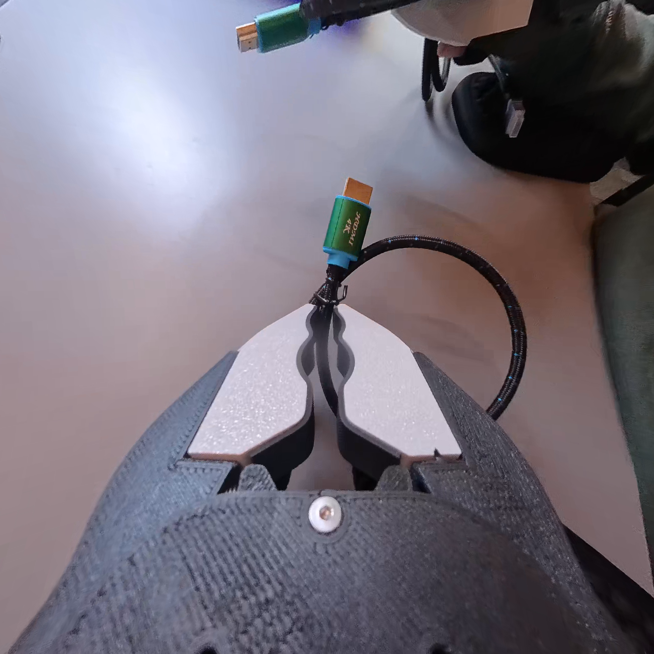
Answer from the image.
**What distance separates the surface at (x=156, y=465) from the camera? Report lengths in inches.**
2.4 inches

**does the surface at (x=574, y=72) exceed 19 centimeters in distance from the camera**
yes

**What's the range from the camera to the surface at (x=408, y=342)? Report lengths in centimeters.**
19.6 centimeters

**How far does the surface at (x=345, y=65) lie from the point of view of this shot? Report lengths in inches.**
11.3 inches

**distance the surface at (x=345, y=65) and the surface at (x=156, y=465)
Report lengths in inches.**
15.0 inches

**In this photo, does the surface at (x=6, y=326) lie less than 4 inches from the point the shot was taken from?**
no

